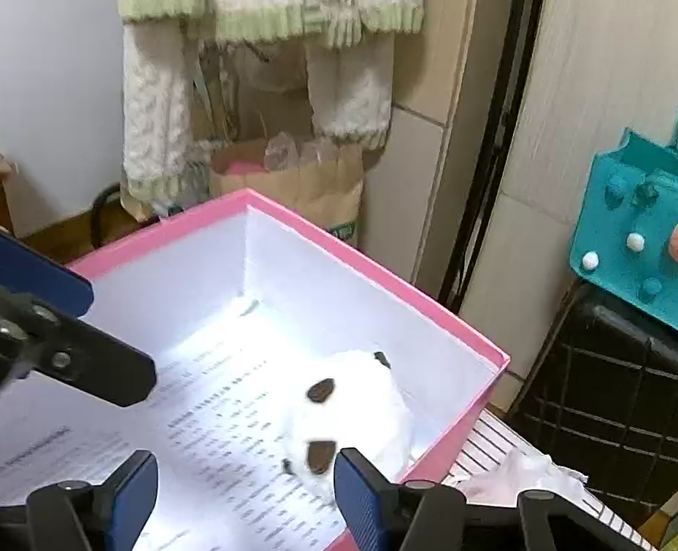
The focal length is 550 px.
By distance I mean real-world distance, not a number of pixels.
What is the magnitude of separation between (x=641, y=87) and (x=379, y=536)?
0.86 meters

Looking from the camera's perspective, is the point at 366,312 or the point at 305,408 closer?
the point at 305,408

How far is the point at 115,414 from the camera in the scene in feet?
1.04

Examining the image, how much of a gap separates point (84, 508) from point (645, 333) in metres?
0.78

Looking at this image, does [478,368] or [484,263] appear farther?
[484,263]

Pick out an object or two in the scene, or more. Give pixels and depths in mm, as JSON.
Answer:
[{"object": "plush toy", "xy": [355, 412], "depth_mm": 274}]

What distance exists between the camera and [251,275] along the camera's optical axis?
39.0 centimetres

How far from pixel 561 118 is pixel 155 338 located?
76.2 centimetres

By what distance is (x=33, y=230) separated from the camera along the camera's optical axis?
132.9 centimetres

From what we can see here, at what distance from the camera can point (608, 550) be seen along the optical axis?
0.07m

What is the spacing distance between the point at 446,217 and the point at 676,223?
689 mm

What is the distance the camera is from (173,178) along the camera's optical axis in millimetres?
898

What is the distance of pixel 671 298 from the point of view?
2.209 feet

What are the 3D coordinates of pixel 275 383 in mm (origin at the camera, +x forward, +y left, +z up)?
(361, 42, -73)

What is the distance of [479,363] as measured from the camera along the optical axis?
277mm

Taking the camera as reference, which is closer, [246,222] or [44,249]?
[246,222]

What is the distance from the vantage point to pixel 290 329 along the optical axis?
38.1 centimetres

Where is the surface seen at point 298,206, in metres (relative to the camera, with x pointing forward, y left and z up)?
(1.049, 0.077, 0.133)
